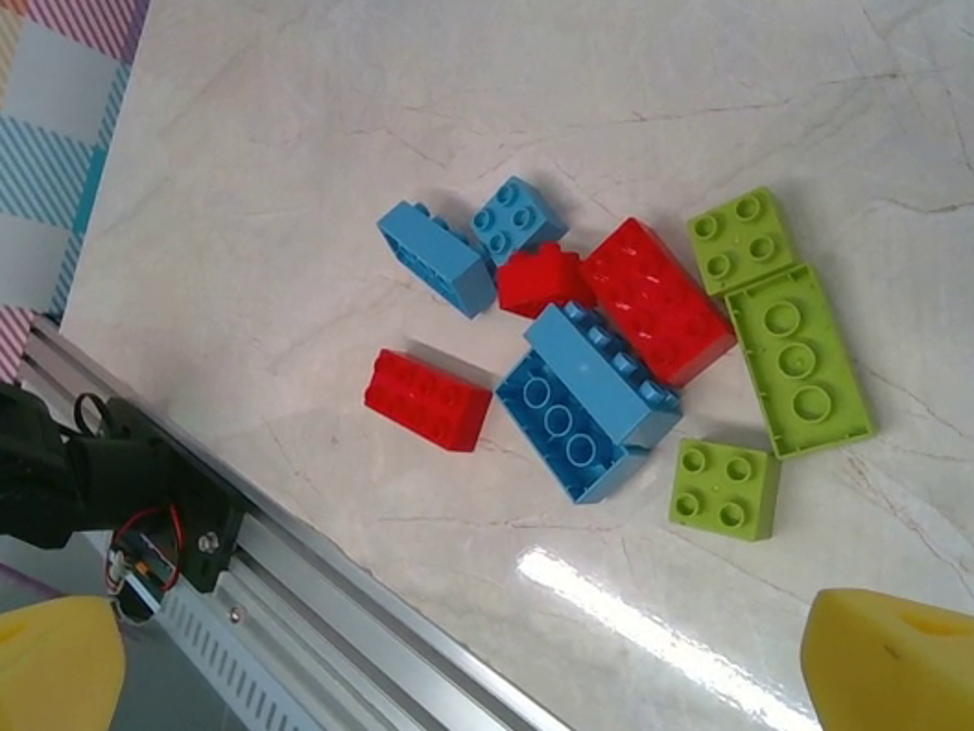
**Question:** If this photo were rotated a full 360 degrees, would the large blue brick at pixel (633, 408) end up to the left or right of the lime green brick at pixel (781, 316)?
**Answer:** left

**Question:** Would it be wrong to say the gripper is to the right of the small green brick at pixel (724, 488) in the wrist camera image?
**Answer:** yes

